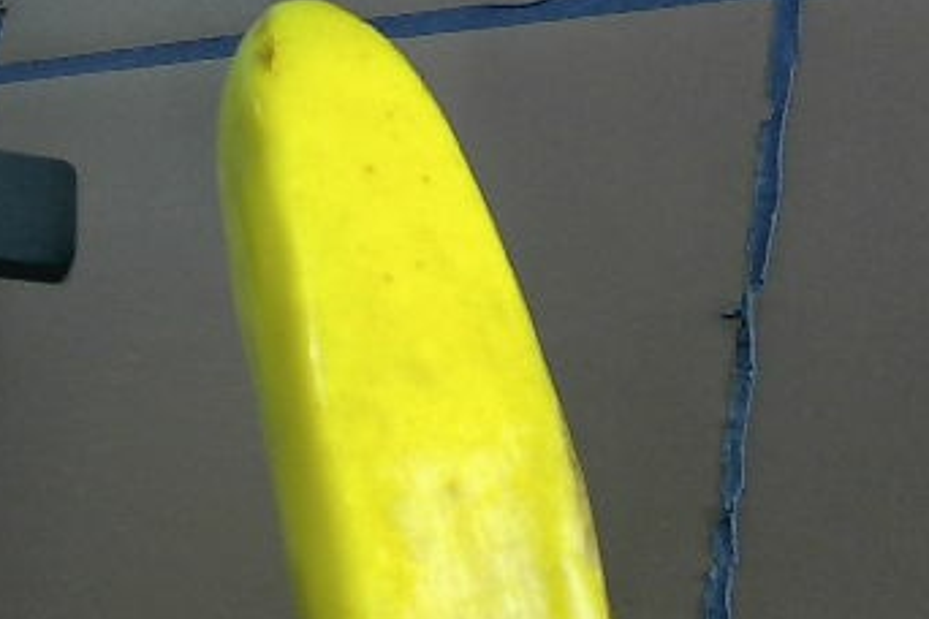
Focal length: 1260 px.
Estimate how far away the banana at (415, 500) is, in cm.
14.4
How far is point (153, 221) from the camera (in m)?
0.54
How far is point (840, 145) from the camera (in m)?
0.38
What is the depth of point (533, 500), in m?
0.14
